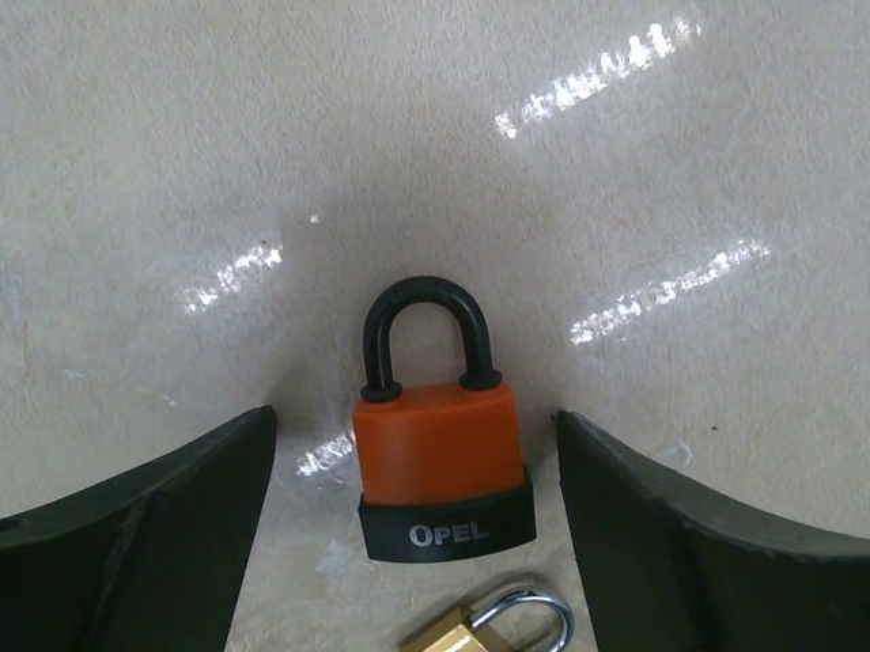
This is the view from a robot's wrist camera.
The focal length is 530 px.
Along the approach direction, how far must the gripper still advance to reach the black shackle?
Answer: 0.6in.
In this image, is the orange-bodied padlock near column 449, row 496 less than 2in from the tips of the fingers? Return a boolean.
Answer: True
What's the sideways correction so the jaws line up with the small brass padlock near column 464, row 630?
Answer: Roughly 0.6in right.
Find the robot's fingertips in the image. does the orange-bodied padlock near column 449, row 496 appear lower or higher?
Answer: In the image, the orange-bodied padlock near column 449, row 496 appears lower than the robot's fingertips.
